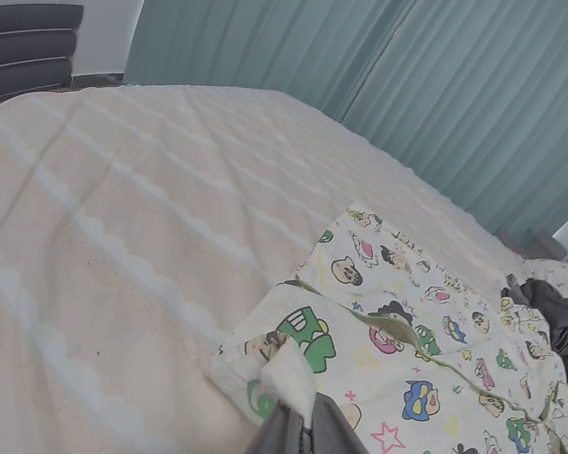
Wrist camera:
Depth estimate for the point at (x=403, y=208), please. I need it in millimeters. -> Approximately 603 mm
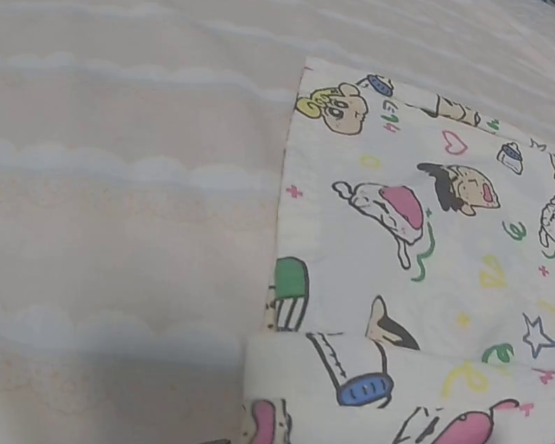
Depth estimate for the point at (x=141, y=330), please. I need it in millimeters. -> Approximately 127 mm
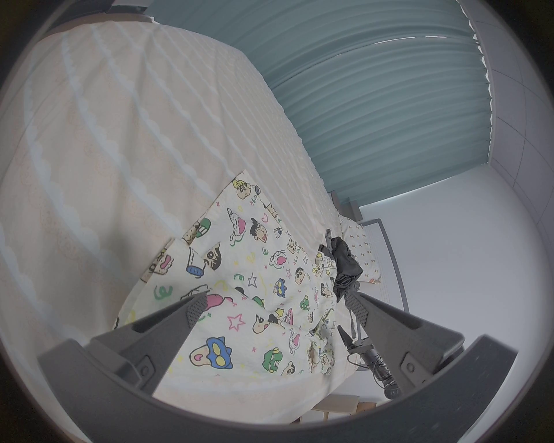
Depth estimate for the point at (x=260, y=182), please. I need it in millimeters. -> Approximately 358 mm
